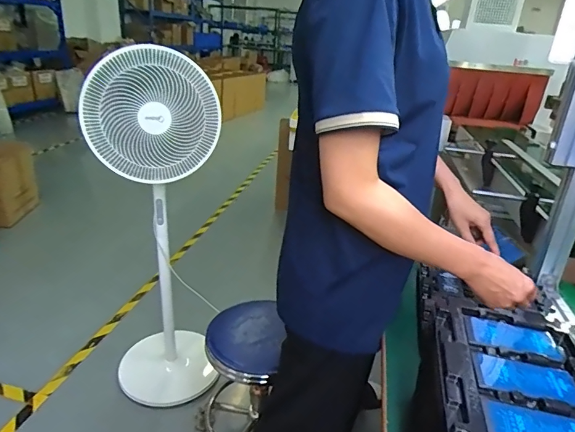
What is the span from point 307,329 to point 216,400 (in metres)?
0.810

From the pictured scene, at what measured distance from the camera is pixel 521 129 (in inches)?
86.73

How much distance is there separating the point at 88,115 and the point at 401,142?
31.59 inches

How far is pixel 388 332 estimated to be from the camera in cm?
72.6

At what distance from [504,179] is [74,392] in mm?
1630

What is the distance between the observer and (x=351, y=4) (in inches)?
19.23

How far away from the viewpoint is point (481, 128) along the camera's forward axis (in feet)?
7.731

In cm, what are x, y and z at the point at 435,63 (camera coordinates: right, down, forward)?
(21.9, -22.6, 61.1)

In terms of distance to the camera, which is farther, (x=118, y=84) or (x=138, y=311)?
(x=138, y=311)

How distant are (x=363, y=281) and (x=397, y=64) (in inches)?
12.49

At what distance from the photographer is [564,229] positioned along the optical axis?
785mm

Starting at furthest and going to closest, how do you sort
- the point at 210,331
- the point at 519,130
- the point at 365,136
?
1. the point at 519,130
2. the point at 210,331
3. the point at 365,136

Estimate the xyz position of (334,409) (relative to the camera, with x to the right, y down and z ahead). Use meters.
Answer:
(0.090, 0.375, 0.802)

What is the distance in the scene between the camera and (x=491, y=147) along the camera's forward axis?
143.3 centimetres

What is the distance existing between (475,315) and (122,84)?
968 millimetres

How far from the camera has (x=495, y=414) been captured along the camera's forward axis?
34.2cm

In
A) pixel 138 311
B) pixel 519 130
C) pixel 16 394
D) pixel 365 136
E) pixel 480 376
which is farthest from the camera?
pixel 519 130

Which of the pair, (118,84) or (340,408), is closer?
(340,408)

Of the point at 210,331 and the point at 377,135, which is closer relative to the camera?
the point at 377,135

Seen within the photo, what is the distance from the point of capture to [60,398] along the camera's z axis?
1.338m

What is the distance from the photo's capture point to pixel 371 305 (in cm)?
64.9

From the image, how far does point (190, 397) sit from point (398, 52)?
1303mm

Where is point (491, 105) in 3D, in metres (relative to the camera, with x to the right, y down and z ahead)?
(1.181, -0.638, 2.394)
